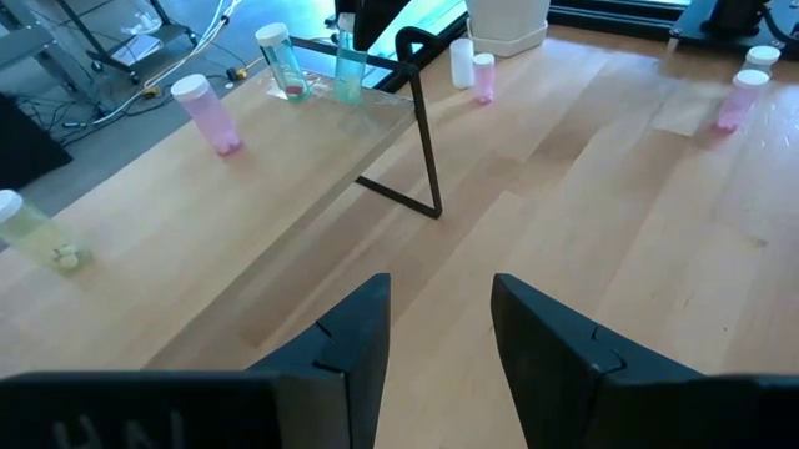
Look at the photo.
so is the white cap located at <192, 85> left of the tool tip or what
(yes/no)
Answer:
Yes
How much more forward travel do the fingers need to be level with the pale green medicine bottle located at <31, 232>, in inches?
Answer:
5.9 inches
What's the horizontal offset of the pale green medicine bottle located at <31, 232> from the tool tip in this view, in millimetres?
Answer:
Left: 255 millimetres
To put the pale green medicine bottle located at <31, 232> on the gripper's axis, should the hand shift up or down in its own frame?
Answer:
Down
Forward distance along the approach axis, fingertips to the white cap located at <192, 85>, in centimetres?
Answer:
22.4 centimetres
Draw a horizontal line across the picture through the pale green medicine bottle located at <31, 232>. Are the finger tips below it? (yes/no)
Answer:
Yes
